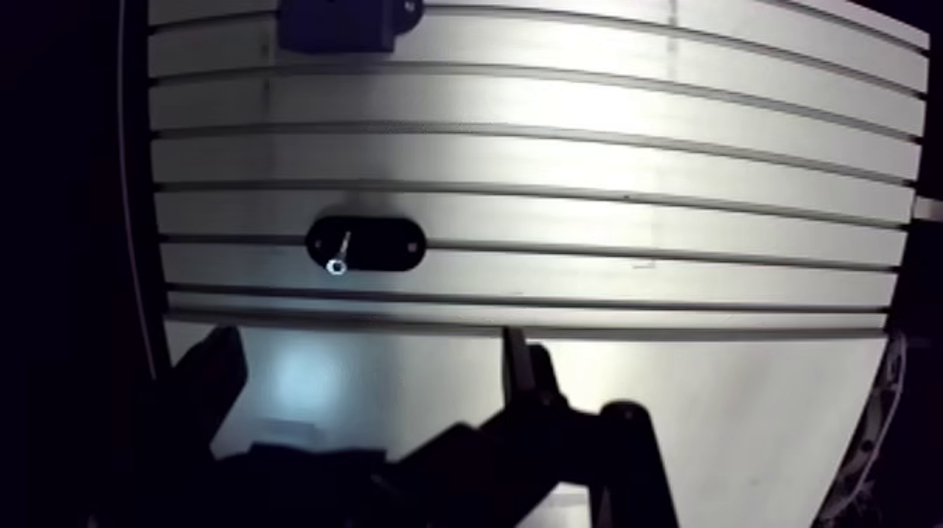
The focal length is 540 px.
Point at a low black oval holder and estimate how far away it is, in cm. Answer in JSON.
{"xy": [351, 242], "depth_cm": 45.0}
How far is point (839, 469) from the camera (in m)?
0.548
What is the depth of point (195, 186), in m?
0.449
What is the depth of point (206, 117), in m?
0.423
